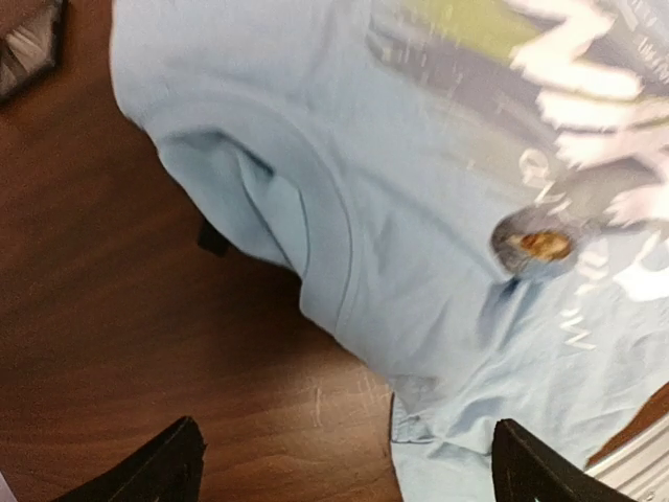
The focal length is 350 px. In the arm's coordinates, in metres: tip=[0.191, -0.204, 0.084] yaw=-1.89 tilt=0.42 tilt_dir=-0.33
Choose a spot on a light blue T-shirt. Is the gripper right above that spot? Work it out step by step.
Light blue T-shirt: at (379, 146)
Going straight down, the gripper lands at: (345, 362)
Offset right in the image ~ 0.015 m
Offset up in the image ~ 0.104 m
Image right, in the arm's axes = (cos(yaw), sin(yaw)) = (cos(-1.89), sin(-1.89)) = (-0.314, -0.949)
Image up, in the arm's axes = (-sin(yaw), cos(yaw)) = (0.949, -0.314)
Move = offset right * image right + offset up * image up = 0.015 * (-0.314, -0.949) + 0.104 * (0.949, -0.314) = (0.094, -0.047) m
New position = tip + move = (0.191, -0.204) + (0.094, -0.047) = (0.285, -0.251) m
Length of the move = sqrt(0.094**2 + (-0.047)**2) = 0.105 m
Lined up (within 0.02 m)? 0.105 >= 0.02, so no
